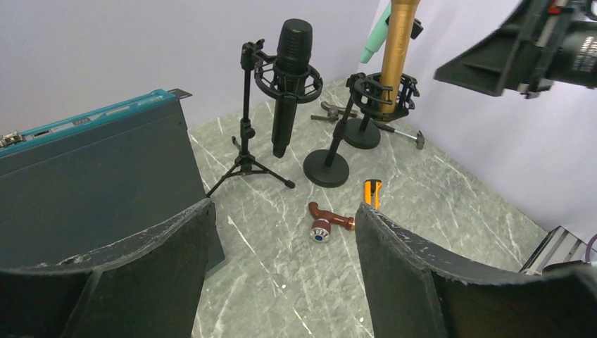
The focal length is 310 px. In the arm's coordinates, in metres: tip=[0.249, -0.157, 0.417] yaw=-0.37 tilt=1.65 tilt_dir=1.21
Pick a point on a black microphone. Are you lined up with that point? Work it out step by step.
Black microphone: at (295, 42)
Going straight down, the gripper lands: below the picture
Offset right in the picture ≈ 0.009 m
Offset up in the picture ≈ 0.276 m
Picture right, in the arm's axes = (cos(yaw), sin(yaw)) = (cos(-0.37), sin(-0.37)) = (0.932, -0.362)
Picture up, in the arm's axes = (-sin(yaw), cos(yaw)) = (0.362, 0.932)
Move = offset right × picture right + offset up × picture up = 0.009 × (0.932, -0.362) + 0.276 × (0.362, 0.932) = (0.108, 0.254) m
Goal = tip + move = (0.249, -0.157) + (0.108, 0.254) = (0.357, 0.097) m
Distance to move = √(0.108² + 0.254²) = 0.276 m
Lined up (within 0.02 m)? 0.276 ≥ 0.02, so no
